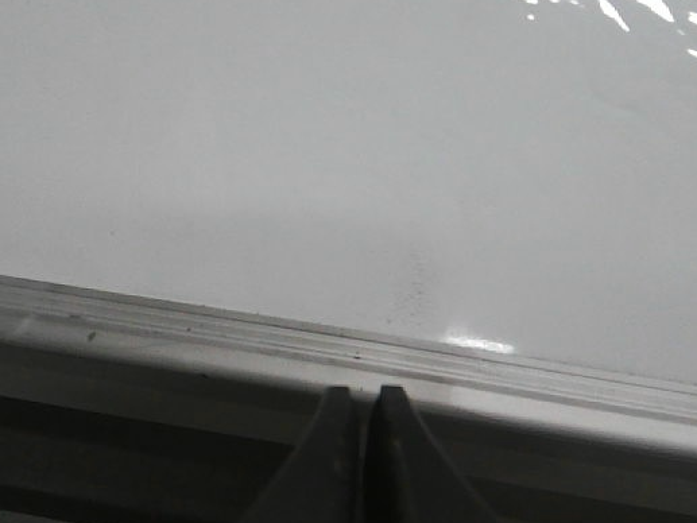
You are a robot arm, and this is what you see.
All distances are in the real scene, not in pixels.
distance from the spot at x=328, y=244 to the spot at x=413, y=219 is roughly 3 centimetres
The camera is separated from the spot at x=418, y=343 by 20 centimetres.
The image puts the spot at x=312, y=166 at a depth of 21 centimetres.
The actual distance between the spot at x=414, y=232 and the spot at x=312, y=166 is close to 4 centimetres.
